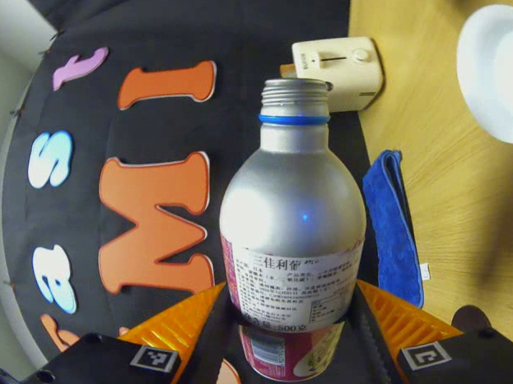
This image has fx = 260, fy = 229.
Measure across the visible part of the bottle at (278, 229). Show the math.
Physical span: about 5.6 cm
Opposite edges: (220, 229), (365, 229)
Span in the image = 365 - 220 = 145 px
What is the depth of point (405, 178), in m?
0.407
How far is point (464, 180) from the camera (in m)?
0.236
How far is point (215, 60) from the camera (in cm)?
58.7
